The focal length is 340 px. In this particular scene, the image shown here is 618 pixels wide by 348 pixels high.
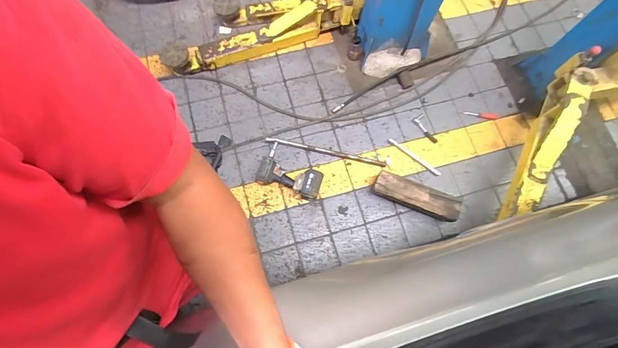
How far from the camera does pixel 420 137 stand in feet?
5.149

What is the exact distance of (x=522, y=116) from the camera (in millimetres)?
1581

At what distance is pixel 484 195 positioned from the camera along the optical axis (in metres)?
1.480

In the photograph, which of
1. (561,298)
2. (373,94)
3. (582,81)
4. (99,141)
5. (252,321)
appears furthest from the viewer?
(373,94)

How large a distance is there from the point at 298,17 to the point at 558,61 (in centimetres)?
120.8

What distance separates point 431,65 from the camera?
1.659 meters

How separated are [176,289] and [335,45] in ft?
5.067

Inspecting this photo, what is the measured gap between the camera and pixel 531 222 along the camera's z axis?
2.161 feet

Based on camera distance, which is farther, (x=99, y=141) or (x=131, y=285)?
(x=131, y=285)

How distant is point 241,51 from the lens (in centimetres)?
169.8

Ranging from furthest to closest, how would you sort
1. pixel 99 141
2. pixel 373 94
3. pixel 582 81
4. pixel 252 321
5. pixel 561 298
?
pixel 373 94, pixel 582 81, pixel 561 298, pixel 252 321, pixel 99 141

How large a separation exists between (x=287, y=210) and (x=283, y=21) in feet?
3.169

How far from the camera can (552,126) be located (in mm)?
1284

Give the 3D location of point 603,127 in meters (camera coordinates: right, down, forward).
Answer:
(1.351, -0.213, 1.566)

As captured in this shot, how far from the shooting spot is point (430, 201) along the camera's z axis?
138.3cm

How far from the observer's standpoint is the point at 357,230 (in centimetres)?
145.3

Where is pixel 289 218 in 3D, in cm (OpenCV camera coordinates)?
(-8.6, 19.1, 147.3)

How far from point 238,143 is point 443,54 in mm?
1089

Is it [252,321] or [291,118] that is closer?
[252,321]

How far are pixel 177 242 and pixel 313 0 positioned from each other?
5.184 ft

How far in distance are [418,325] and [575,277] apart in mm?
226

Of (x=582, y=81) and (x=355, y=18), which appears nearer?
(x=582, y=81)

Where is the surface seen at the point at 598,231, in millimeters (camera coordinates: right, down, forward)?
(466, 92, 550)
